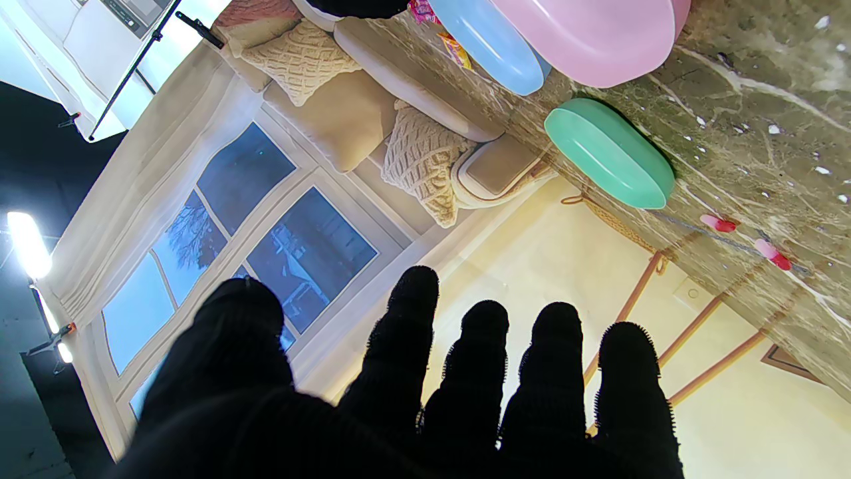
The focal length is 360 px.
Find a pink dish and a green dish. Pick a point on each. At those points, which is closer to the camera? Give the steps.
Pink dish: at (604, 40), depth ≈ 21.1 cm
Green dish: at (598, 140), depth ≈ 31.0 cm
Comparison: 21.1 < 31.0
Closer to the camera: pink dish
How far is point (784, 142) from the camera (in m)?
0.184
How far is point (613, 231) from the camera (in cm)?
55.8
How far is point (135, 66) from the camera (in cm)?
131.9
